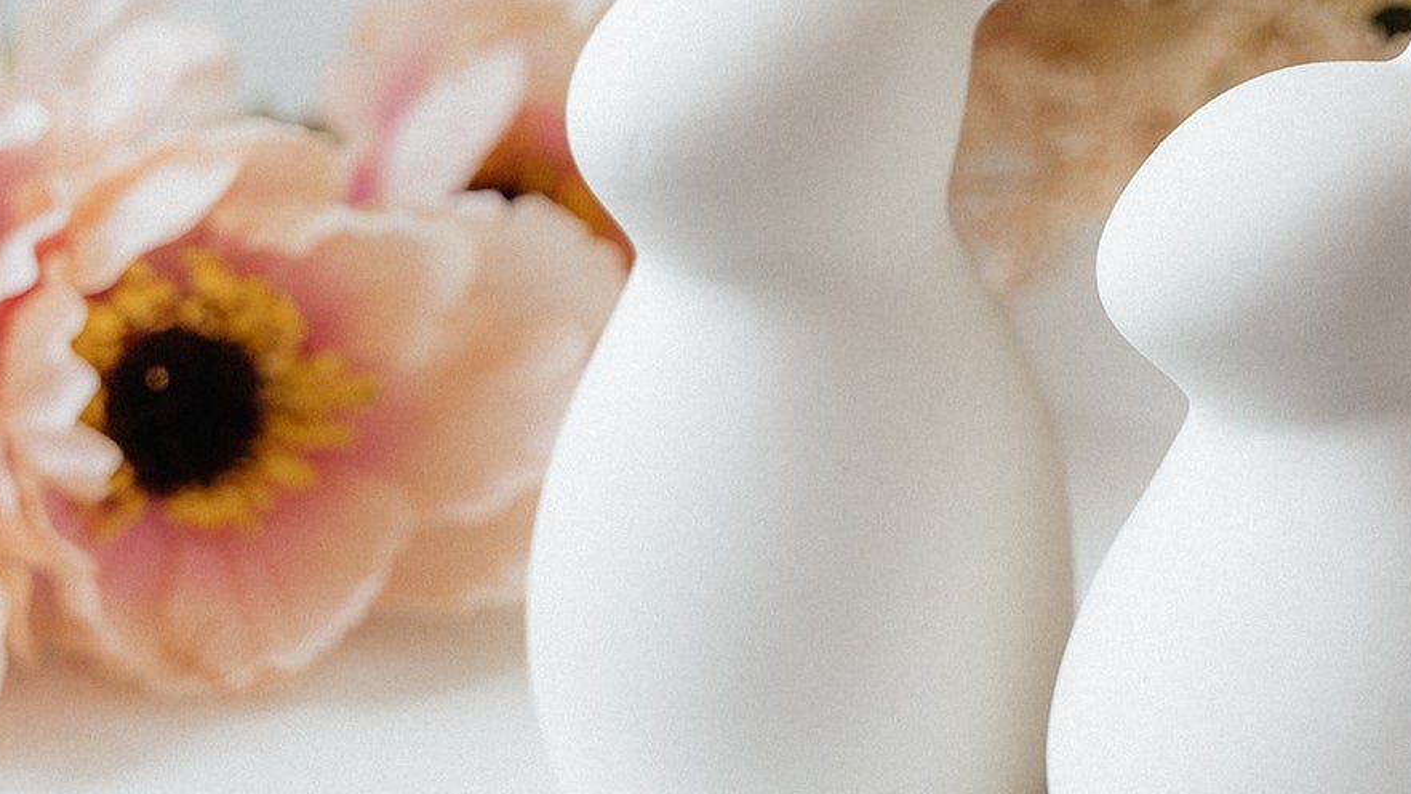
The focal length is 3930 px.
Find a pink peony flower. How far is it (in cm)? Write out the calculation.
Pixel: (280, 404)
Opposite edges: (21, 533), (594, 242)
Apparent span = sqrt((594 - 21)^2 + (533 - 242)^2) = 643 px
Actual span: about 8.1 cm
Distance = focal length * actual span / apparent span = 3930 * 8.1 / 643 = 49.5 cm
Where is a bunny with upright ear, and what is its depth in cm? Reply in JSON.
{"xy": [1392, 524], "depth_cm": 39.3}
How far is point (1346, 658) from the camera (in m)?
0.391
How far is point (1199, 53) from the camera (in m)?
0.539
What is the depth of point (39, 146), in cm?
48.9
